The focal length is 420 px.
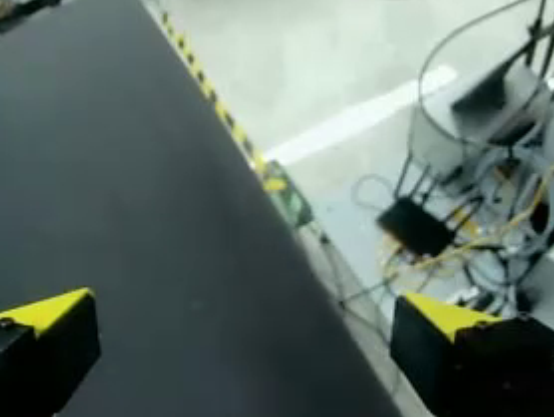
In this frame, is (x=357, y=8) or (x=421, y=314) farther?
(x=357, y=8)

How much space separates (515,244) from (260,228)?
2.760ft

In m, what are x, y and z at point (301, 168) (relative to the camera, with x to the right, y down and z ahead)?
(0.086, -0.137, 1.452)

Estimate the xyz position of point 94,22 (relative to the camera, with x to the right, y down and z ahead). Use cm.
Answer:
(-38.9, -38.5, 77.2)

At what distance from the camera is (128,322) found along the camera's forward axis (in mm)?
387

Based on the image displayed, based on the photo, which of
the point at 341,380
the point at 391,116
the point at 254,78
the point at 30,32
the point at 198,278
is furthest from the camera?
the point at 254,78

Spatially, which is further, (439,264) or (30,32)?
(439,264)

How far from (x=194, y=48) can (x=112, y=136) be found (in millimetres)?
1612

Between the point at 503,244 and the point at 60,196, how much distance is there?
3.260 ft

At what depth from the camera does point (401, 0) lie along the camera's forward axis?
2041 mm

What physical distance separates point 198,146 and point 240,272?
18.4 cm

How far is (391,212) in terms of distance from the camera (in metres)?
1.136

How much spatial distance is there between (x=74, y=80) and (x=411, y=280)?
883 millimetres

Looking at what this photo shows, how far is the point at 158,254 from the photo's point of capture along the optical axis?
428mm

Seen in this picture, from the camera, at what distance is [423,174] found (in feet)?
3.803

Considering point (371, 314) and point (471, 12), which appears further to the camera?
point (471, 12)

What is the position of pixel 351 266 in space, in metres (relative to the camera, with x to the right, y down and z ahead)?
(0.199, 0.157, 1.110)

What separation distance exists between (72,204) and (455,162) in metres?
0.915

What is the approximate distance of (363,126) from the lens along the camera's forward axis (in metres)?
1.538

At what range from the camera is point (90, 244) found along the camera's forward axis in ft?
1.462

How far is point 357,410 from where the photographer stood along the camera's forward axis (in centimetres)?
31.7

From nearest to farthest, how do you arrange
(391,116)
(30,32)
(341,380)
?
(341,380) → (30,32) → (391,116)

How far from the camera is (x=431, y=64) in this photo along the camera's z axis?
1.709 metres
